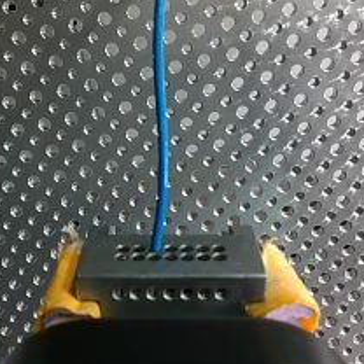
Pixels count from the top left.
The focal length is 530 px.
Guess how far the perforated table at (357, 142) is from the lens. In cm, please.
37.7cm
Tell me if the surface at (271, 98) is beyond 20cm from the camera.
yep
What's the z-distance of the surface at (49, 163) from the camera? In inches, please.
15.1in
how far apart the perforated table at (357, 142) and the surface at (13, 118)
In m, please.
0.244m
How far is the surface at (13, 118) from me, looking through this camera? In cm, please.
37.2cm
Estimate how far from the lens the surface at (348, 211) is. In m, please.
0.394m
